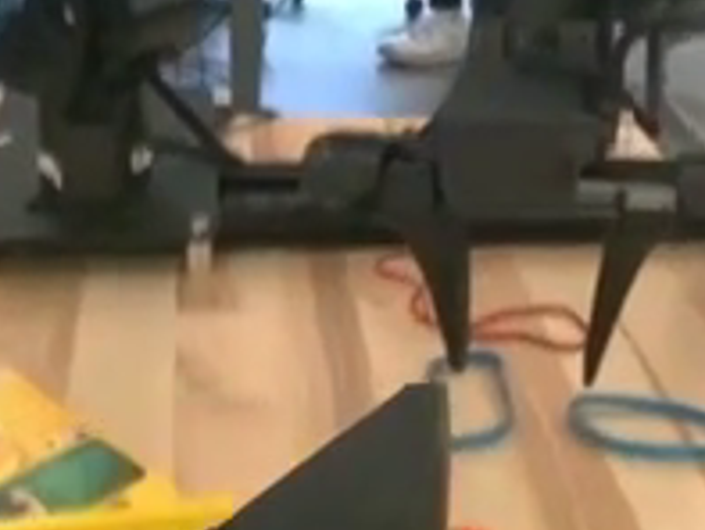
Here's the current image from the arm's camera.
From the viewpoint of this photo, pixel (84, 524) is 0.36 m away.
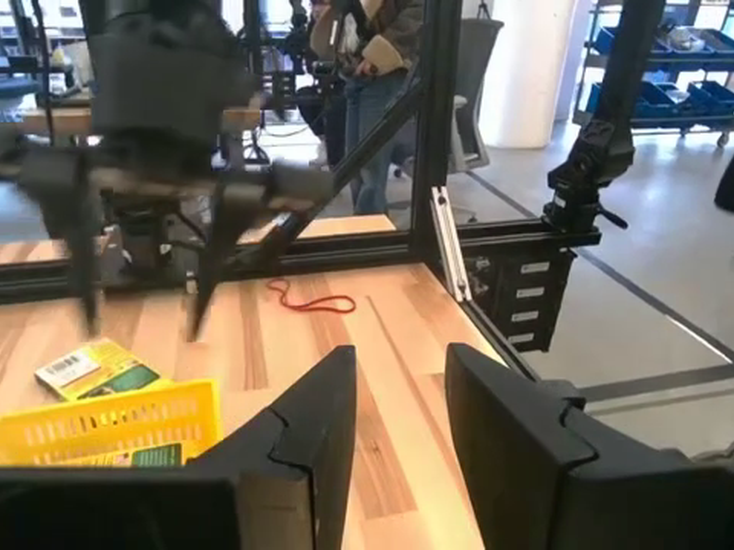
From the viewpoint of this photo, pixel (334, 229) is 0.77 m away.
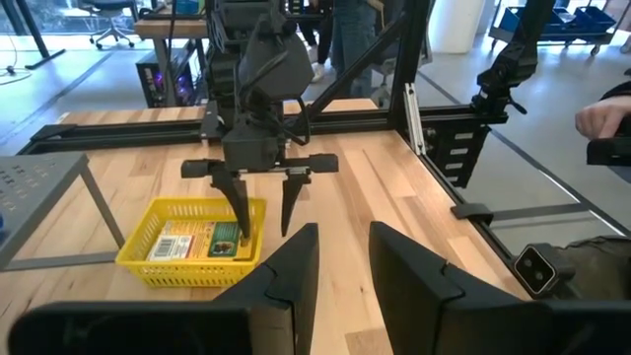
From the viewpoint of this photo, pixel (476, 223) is 0.48 m away.
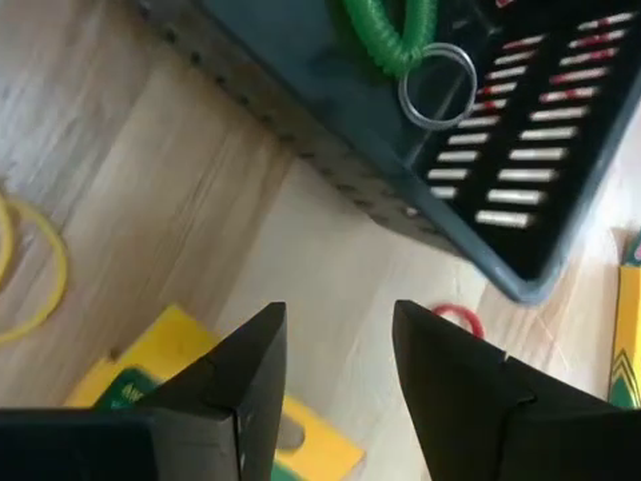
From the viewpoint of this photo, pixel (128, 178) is 0.11 m away.
